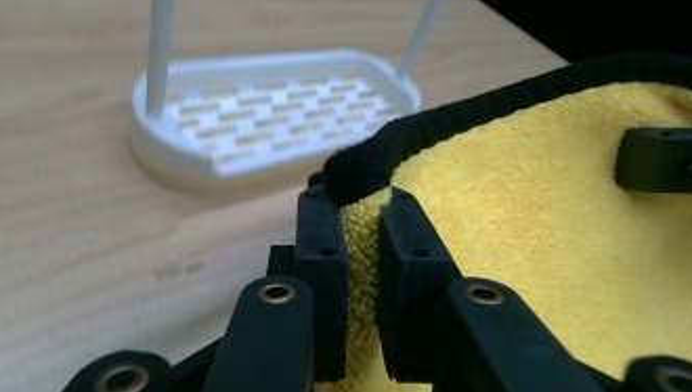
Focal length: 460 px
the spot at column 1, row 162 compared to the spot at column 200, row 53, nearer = the spot at column 1, row 162
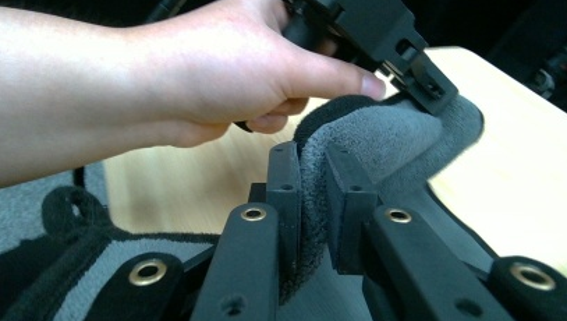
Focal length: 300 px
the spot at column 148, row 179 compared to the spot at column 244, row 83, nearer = the spot at column 244, row 83
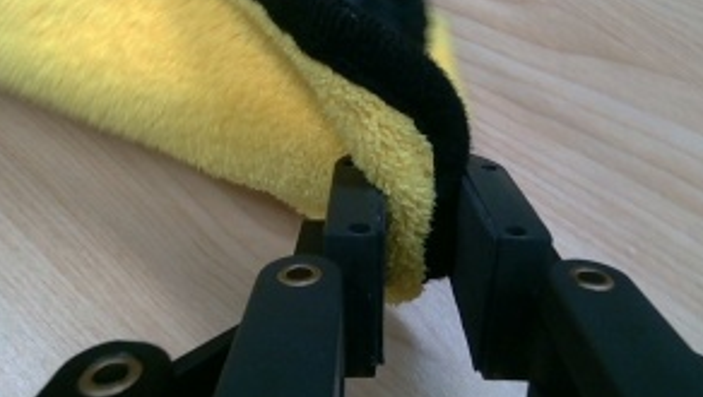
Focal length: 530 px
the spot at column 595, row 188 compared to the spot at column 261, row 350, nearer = the spot at column 261, row 350
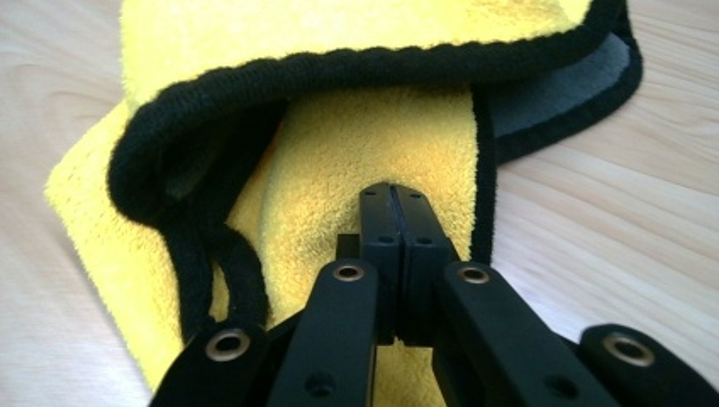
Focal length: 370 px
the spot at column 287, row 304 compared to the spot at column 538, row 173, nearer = the spot at column 287, row 304
